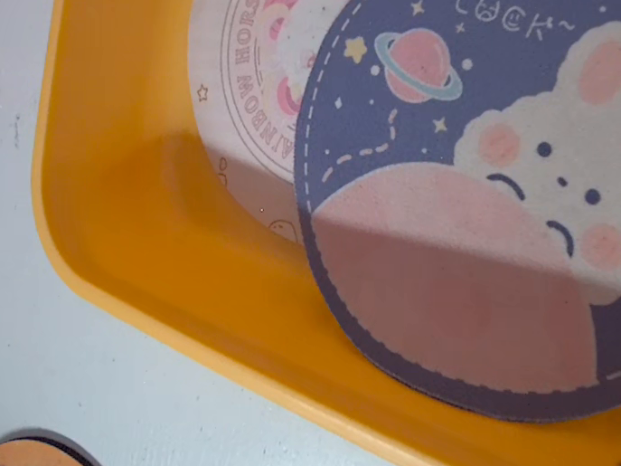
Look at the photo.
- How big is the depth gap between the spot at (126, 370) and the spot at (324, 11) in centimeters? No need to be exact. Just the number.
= 9
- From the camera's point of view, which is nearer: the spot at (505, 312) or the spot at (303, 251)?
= spot at (505, 312)
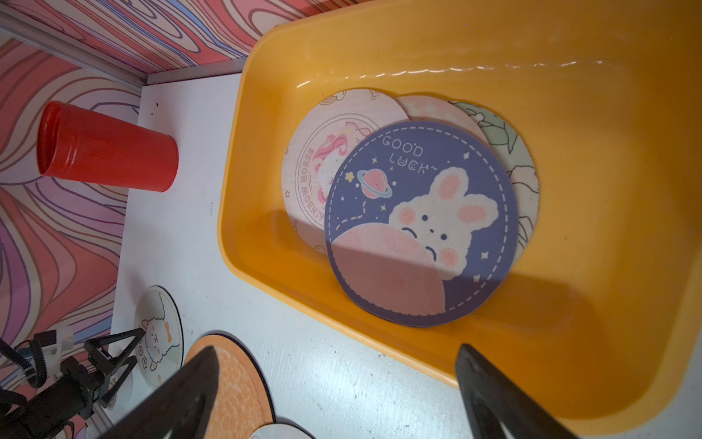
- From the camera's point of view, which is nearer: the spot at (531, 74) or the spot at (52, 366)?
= spot at (531, 74)
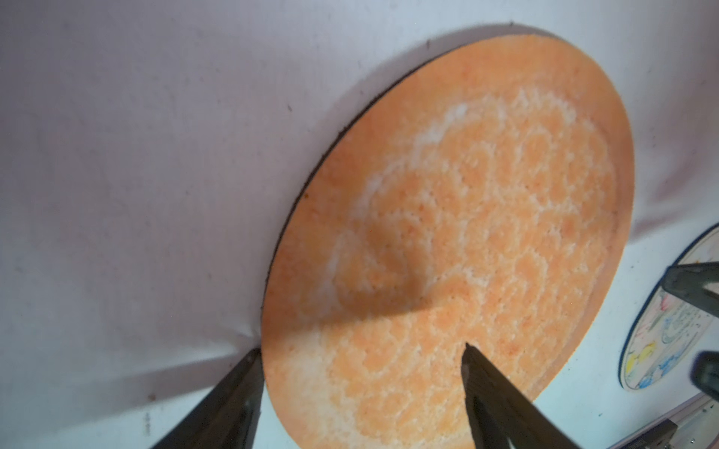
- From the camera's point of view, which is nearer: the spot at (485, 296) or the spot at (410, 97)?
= spot at (410, 97)
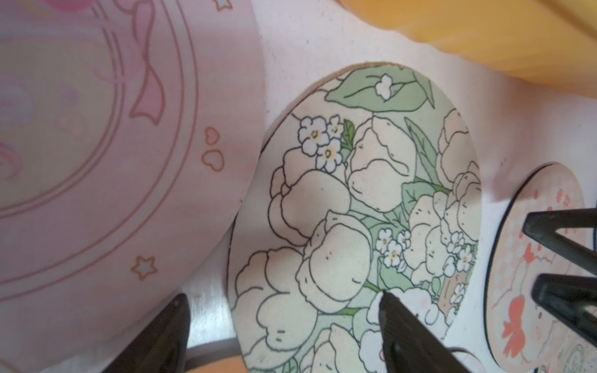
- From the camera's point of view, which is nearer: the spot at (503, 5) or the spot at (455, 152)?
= spot at (503, 5)
